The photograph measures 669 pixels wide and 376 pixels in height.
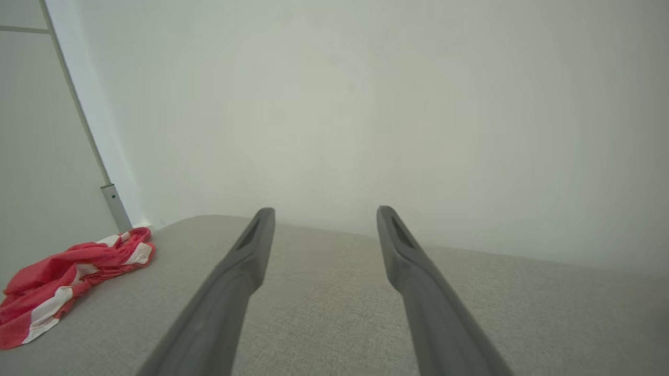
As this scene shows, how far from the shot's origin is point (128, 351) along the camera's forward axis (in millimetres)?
252

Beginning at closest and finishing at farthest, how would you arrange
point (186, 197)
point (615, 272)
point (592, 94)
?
point (615, 272)
point (592, 94)
point (186, 197)

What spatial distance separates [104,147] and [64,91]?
0.671 ft

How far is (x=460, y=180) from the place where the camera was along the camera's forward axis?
470 millimetres

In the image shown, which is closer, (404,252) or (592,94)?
(404,252)

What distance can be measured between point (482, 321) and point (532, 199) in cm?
29.9

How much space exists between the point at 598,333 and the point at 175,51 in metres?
0.96

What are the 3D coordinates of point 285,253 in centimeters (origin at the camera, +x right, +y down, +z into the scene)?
(-7.7, 7.1, 39.0)

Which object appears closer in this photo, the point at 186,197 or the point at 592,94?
the point at 592,94

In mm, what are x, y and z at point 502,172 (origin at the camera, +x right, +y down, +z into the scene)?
(285, -59, 434)

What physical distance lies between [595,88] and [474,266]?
12.24 inches

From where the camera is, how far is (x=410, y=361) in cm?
21.0

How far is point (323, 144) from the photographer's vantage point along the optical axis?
57.1 cm

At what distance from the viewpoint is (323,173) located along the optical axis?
59.4cm

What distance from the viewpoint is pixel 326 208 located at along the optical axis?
0.62 m

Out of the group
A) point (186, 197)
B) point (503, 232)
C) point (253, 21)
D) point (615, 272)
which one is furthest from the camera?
point (186, 197)

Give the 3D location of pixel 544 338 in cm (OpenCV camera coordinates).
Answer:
(18.0, 11.4, 21.2)

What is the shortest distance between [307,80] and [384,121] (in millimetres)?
190

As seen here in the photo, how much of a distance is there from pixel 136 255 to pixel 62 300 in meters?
0.10

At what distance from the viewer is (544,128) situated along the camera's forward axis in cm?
38.8

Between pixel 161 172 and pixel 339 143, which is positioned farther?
pixel 161 172

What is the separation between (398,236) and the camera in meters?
0.10

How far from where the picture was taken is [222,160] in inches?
28.66
